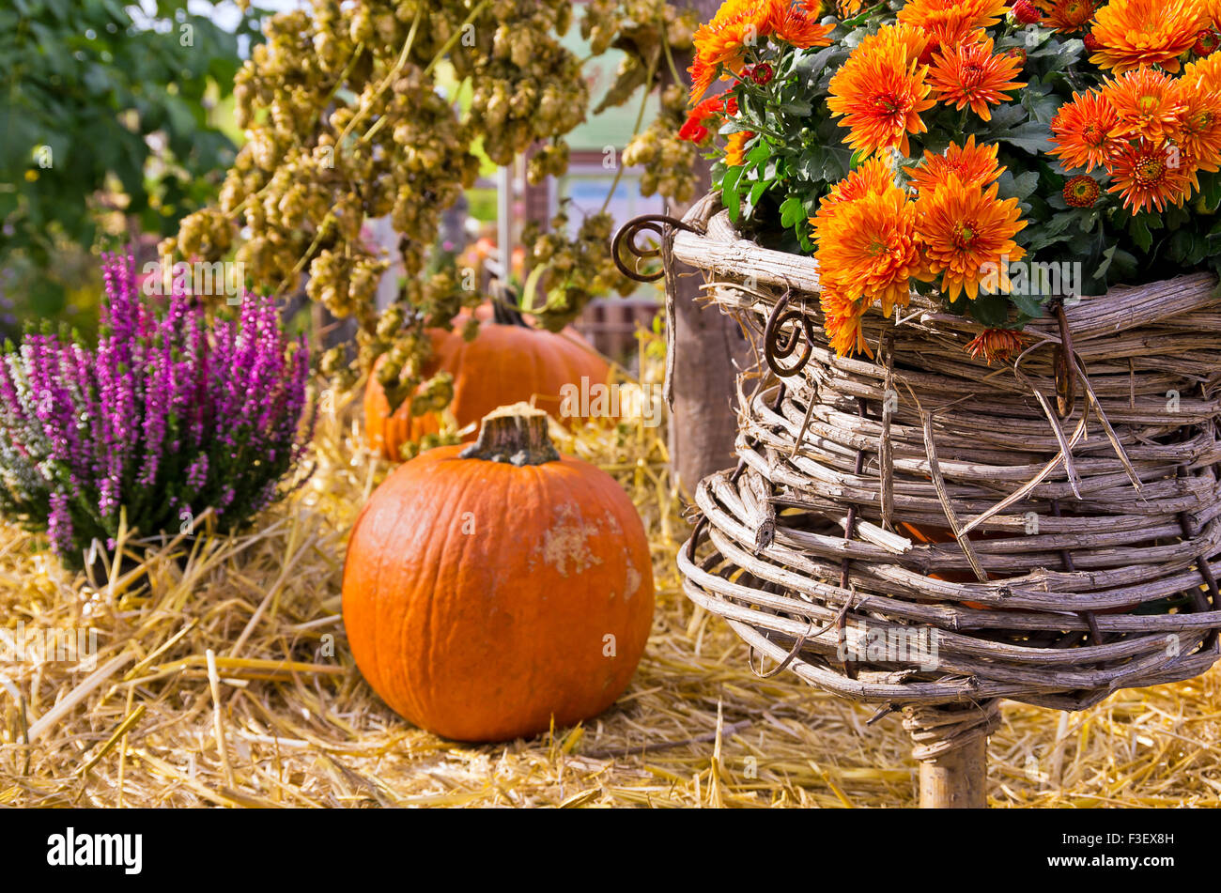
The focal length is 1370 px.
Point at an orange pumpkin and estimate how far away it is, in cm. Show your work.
Position in the image: (497, 584)
Edges: (436, 731), (546, 416)
Apparent size = √((546 - 436)² + (731 - 416)²) = 334 px
Physical size ≈ 25.9 cm
Distance from the camera = focal length · physical size / apparent size = 1370 · 25.9 / 334 = 106.2 cm
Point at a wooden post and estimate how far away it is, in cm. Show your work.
Position in the image: (952, 751)
Edges: (951, 808), (952, 704)
Apparent size = √((952 - 951)² + (808 - 704)²) = 104 px
Physical size ≈ 6.1 cm
Distance from the camera = focal length · physical size / apparent size = 1370 · 6.1 / 104 = 80.4 cm
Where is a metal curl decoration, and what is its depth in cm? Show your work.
Position in the image: (643, 253)
Edges: (617, 266), (672, 217)
Apparent size = √((672 - 617)² + (266 - 217)²) = 74 px
Physical size ≈ 4.3 cm
Distance from the camera = focal length · physical size / apparent size = 1370 · 4.3 / 74 = 79.6 cm
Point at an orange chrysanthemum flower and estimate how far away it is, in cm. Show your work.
Position in the image: (880, 95)
Edges: (875, 150), (886, 25)
Apparent size = √((886 - 875)² + (150 - 25)²) = 125 px
Physical size ≈ 6.0 cm
Distance from the camera = focal length · physical size / apparent size = 1370 · 6.0 / 125 = 65.8 cm
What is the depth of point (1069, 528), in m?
0.698
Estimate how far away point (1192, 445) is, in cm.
71.8
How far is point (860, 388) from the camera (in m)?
0.724
